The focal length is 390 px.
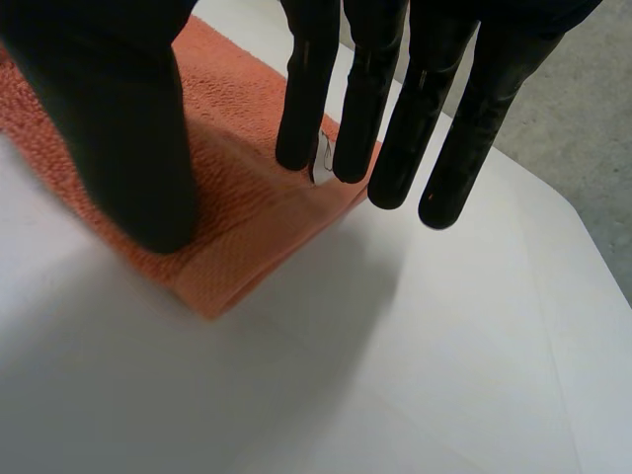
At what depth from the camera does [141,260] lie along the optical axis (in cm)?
12.0

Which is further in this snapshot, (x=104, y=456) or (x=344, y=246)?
(x=344, y=246)

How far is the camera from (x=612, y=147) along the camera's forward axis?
53.6 cm

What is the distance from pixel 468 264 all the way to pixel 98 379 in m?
0.205

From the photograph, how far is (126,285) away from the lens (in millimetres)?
116

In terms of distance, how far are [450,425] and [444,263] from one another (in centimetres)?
10.0

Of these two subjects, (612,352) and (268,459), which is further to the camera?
(612,352)

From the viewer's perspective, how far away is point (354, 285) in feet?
0.563

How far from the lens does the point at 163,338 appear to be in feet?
0.371

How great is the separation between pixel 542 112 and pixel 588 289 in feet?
1.063

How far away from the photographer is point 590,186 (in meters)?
0.566

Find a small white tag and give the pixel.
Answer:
(322, 163)

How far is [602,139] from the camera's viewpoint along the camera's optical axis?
53.6 centimetres

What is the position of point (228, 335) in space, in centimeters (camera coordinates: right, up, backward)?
(-2.7, -3.2, -12.5)

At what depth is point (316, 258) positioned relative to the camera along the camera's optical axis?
6.79 inches

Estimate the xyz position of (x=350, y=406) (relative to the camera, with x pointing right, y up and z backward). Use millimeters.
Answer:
(12, -57, -128)

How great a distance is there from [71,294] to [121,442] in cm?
4.2
